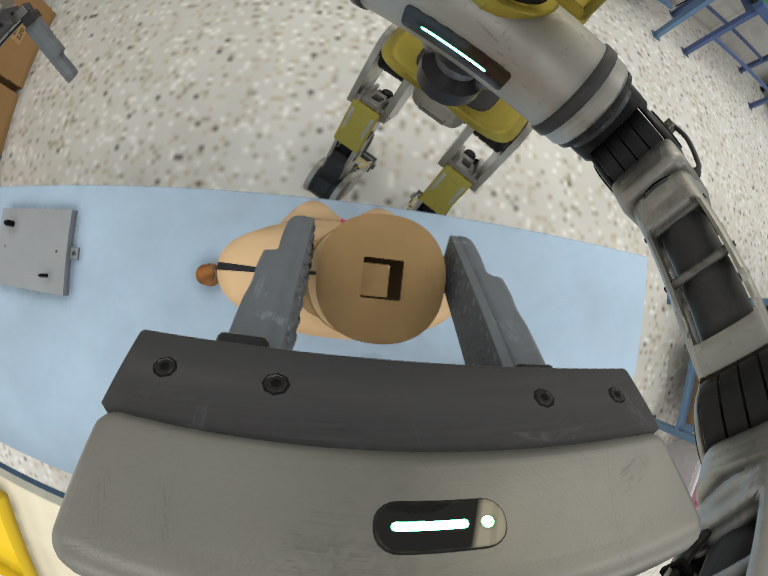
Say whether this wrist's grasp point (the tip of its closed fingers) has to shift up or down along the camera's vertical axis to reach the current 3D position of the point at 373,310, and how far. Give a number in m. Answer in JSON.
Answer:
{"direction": "down", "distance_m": 0.026}

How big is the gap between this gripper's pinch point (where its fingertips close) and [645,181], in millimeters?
274

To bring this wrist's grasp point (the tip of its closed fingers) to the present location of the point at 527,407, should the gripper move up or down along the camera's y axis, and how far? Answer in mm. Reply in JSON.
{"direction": "down", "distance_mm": 40}

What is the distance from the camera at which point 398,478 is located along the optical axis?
0.047m

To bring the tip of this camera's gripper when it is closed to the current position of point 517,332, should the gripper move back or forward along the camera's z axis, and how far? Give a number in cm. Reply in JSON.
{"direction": "back", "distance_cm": 5.0}

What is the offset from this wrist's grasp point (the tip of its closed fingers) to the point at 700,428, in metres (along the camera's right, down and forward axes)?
(0.197, 0.104, 0.003)

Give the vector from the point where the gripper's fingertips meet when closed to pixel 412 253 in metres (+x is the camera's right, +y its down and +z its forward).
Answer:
(0.012, 0.005, -0.017)

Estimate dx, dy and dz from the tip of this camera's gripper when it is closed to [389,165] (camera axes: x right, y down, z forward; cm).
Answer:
(2.3, -45.2, 120.1)

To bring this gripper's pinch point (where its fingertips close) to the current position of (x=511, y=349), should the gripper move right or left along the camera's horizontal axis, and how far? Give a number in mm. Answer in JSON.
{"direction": "right", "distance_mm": 36}

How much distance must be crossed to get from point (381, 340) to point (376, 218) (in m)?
0.045

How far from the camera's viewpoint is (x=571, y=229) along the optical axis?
1.467 m

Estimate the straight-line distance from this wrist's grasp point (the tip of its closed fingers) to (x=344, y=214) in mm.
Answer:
484

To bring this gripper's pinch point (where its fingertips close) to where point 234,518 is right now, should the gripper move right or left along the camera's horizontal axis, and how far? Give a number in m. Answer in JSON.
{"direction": "left", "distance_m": 0.018}

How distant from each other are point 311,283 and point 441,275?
0.188ft

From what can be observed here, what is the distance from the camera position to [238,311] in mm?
90

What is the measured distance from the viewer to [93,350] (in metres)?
0.553

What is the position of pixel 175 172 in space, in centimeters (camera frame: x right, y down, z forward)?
(-82.3, -45.6, 123.6)

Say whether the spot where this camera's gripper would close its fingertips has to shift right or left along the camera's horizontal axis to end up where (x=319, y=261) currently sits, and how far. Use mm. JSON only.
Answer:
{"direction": "left", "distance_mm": 22}

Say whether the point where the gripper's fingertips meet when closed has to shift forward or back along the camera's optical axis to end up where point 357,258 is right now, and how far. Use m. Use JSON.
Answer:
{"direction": "back", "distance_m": 0.019}

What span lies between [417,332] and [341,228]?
0.048 m
